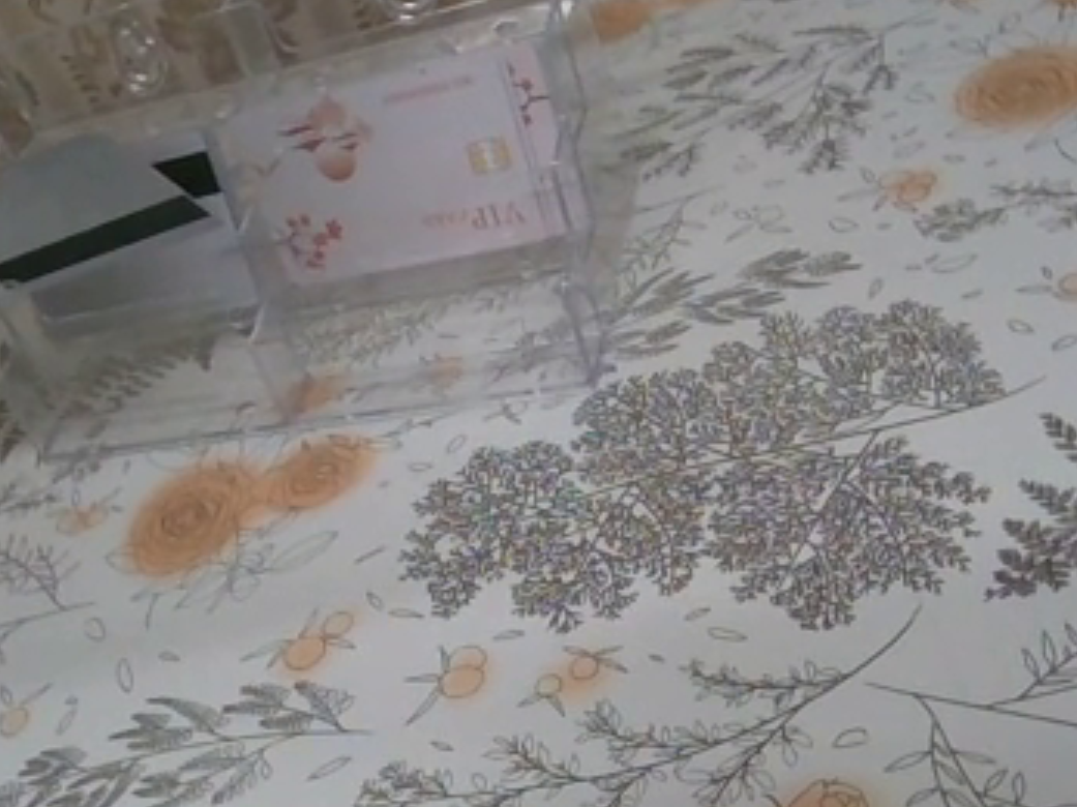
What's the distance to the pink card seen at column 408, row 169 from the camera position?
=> ~34.3 cm
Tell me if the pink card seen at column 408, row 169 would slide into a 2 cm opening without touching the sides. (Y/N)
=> N
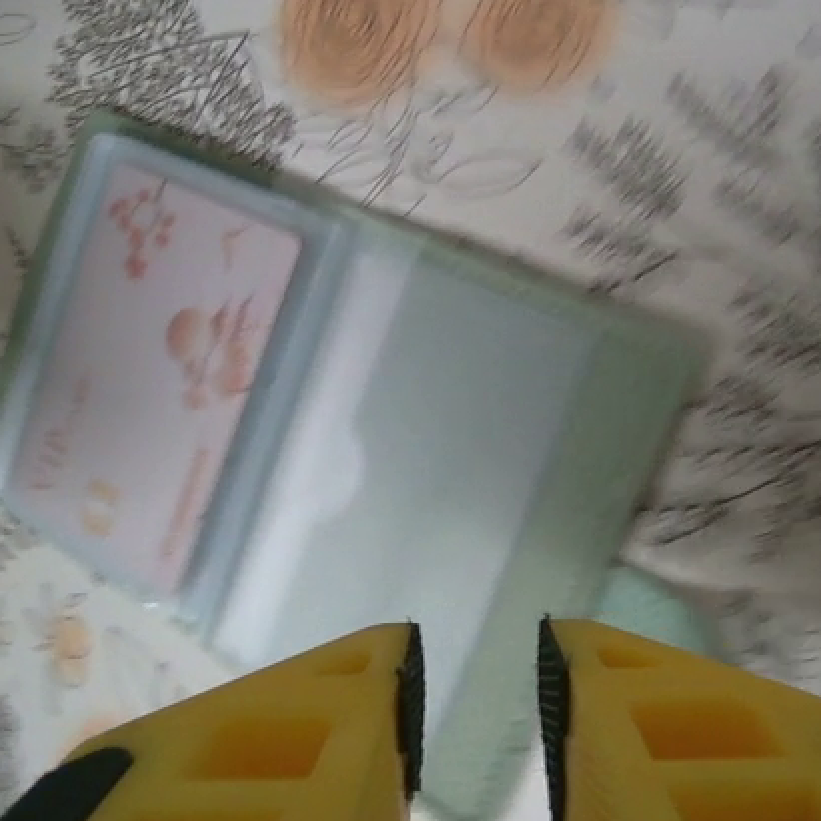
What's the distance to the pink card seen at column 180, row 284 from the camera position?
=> ~17.1 cm
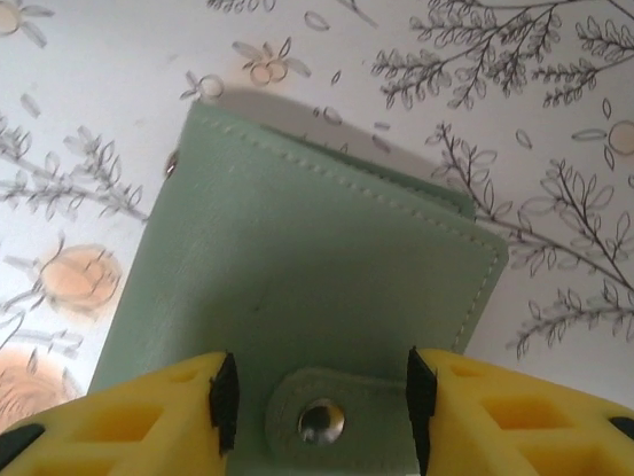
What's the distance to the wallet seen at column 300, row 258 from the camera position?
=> ~9.9 cm
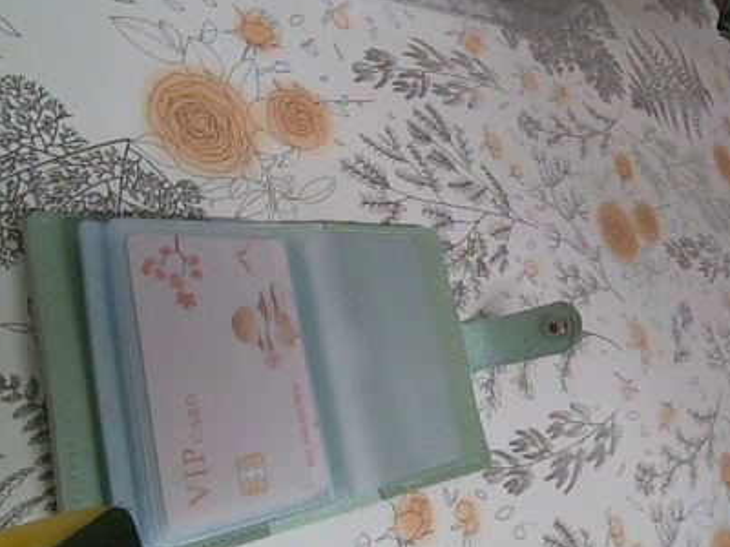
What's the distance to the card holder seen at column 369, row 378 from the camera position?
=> ~25.8 cm
